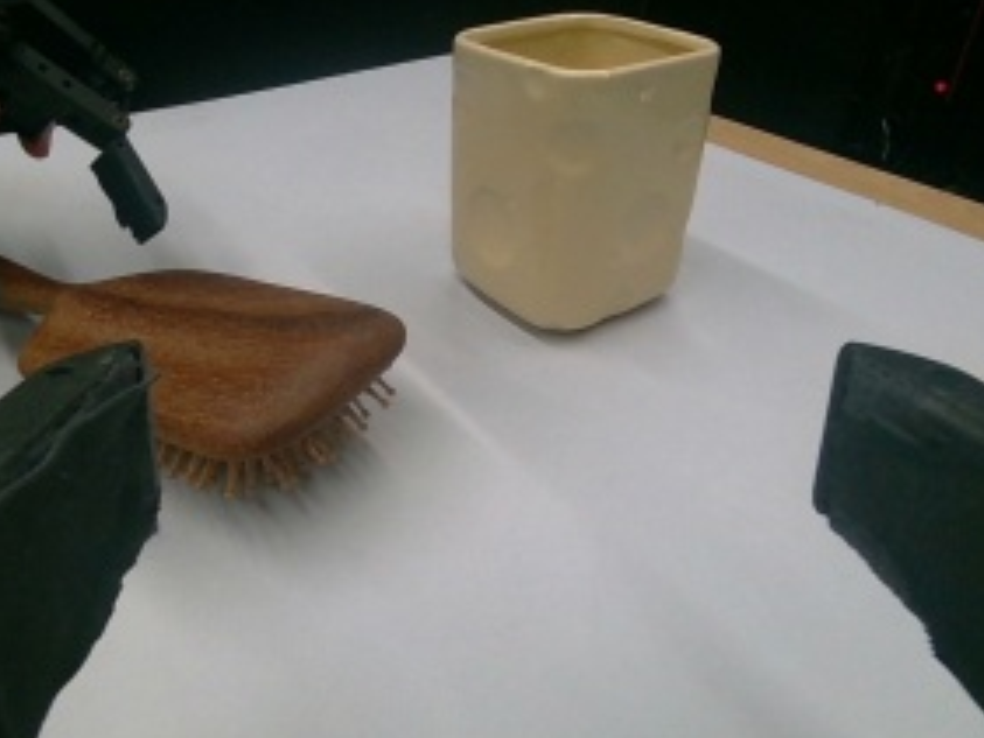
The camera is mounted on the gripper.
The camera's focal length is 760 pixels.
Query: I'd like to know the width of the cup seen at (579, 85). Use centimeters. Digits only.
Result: 9.7
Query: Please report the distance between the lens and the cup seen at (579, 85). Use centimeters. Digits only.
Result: 25.4
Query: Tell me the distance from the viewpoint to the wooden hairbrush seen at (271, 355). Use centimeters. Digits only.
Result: 22.3
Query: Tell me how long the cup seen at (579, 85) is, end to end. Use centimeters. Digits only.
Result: 13.8
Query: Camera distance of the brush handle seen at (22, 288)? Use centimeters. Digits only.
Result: 30.0
